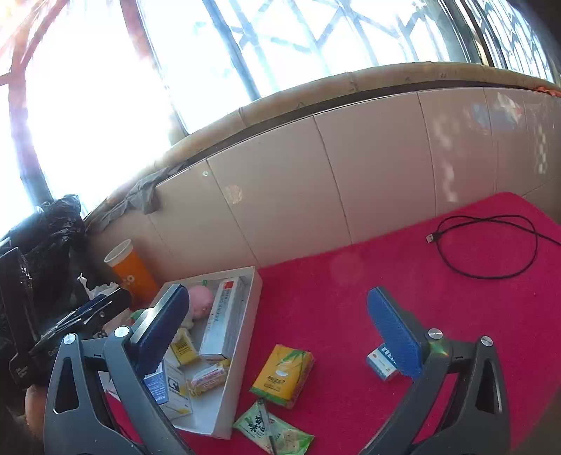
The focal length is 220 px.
<question>Which is further into the scene, the spot at pixel (107, 157) or the spot at pixel (120, 184)?</question>
<answer>spot at pixel (107, 157)</answer>
<question>Give an estimate of the distance between the spot at pixel (120, 184) and the spot at pixel (428, 233). In centimeters, please. Digits only.</question>
<answer>69.3</answer>
<question>Find which of the spot at pixel (160, 228) and the spot at pixel (428, 233) lies farther from the camera.</question>
<answer>spot at pixel (160, 228)</answer>
<question>Does the spot at pixel (200, 329) or the spot at pixel (224, 236) sit farther from the camera?</question>
<answer>spot at pixel (224, 236)</answer>
<question>What's the range from the camera to the spot at pixel (329, 238)? In centimeters, please. Digits only.</question>
<answer>41.0</answer>
